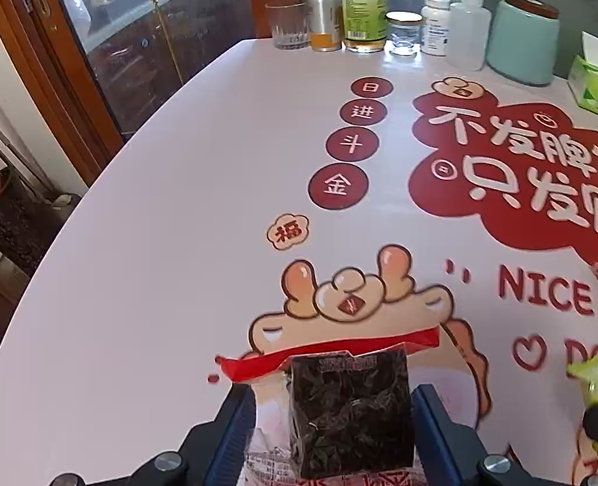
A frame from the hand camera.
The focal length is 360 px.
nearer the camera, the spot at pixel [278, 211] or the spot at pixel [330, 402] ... The spot at pixel [330, 402]
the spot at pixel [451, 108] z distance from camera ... 40.4 centimetres
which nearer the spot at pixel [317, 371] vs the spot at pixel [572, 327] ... The spot at pixel [317, 371]
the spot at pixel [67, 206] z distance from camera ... 119.5 centimetres
